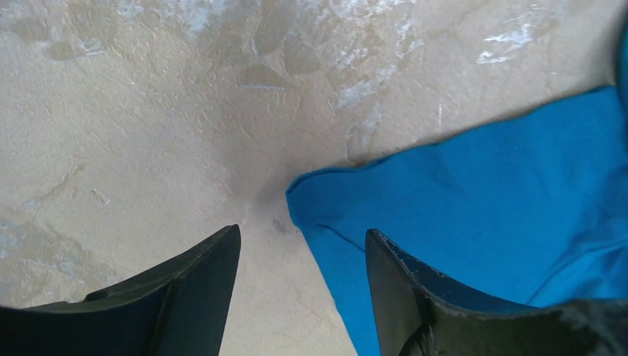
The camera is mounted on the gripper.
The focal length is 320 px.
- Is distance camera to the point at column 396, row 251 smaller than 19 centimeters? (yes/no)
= yes
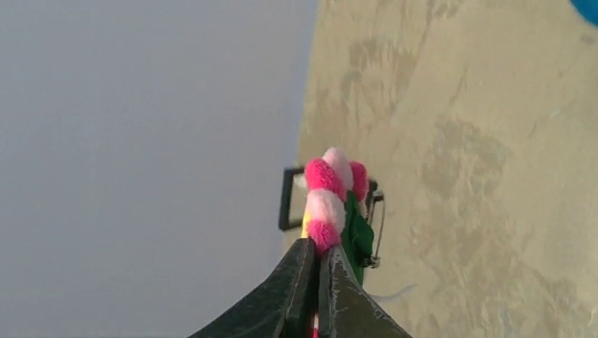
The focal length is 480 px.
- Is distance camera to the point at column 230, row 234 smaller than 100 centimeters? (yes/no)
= yes
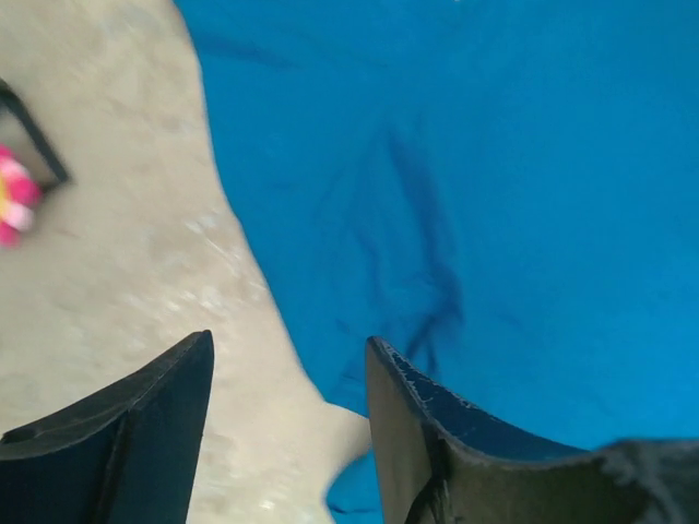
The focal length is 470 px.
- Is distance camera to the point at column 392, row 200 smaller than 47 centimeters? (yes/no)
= yes
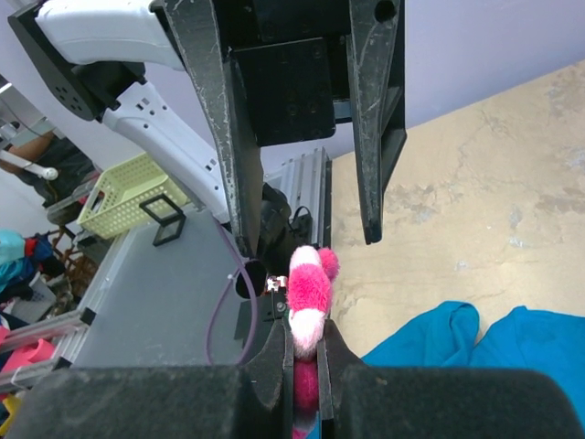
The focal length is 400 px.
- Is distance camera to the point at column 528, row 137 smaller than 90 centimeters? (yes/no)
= yes
